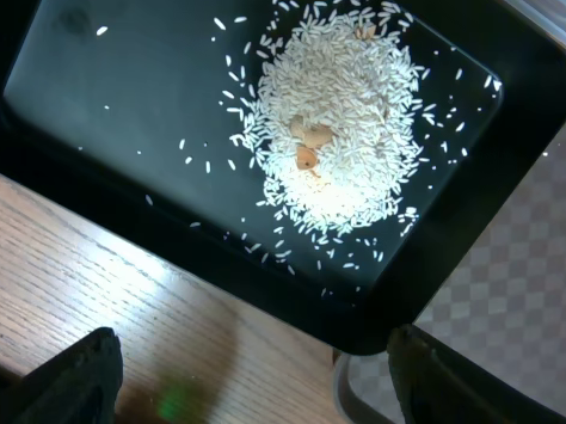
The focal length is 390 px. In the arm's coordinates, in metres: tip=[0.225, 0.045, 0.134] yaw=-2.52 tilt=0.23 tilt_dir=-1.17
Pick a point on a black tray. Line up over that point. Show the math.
Black tray: pixel (51, 109)
Spot straight below the gripper: (239, 210)
Offset right in the picture: about -0.105 m
Offset up in the picture: about 0.058 m
Picture right, in the arm's axes = (cos(yaw), sin(yaw)) = (cos(-2.52), sin(-2.52)) = (-0.813, -0.582)
Picture up, in the arm's axes = (-sin(yaw), cos(yaw)) = (0.582, -0.813)
Move = offset right * picture right + offset up * picture up = -0.105 * (-0.813, -0.582) + 0.058 * (0.582, -0.813) = (0.119, 0.014) m
Target = tip + move = (0.225, 0.045) + (0.119, 0.014) = (0.344, 0.059) m
Distance to move = sqrt(0.119^2 + 0.014^2) = 0.120 m
Lined up to begin with (within 0.02 m)? 0.120 >= 0.02, so no
